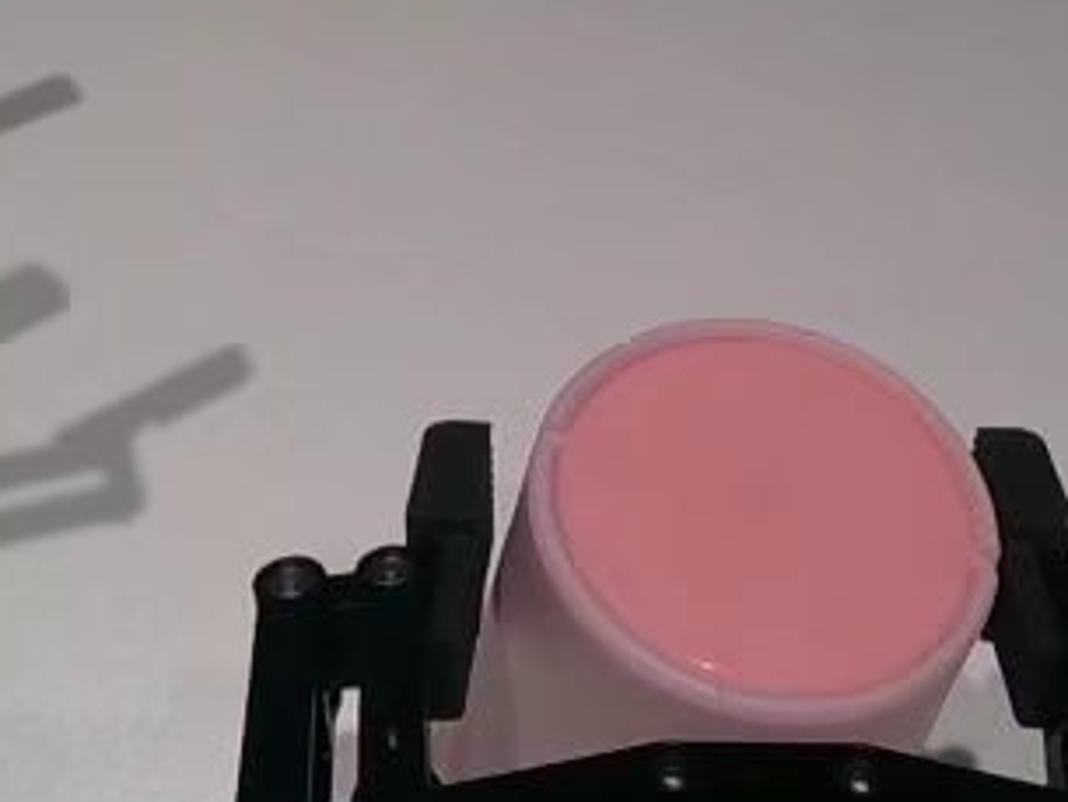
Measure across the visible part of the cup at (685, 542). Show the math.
Actual span ≈ 5.5 cm
Edge pixels: (507, 554), (993, 523)
Apparent span = sqrt((993 - 507)^2 + (554 - 523)^2) = 487 px
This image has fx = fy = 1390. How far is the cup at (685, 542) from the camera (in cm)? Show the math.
Distance = focal length * actual span / apparent span = 1390 * 5.5 / 487 = 15.7 cm
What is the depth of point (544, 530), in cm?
15.0
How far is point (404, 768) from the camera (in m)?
0.13
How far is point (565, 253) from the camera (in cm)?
27.4
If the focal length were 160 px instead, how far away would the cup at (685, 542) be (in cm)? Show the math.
Distance = focal length * actual span / apparent span = 160 * 5.5 / 487 = 1.8 cm
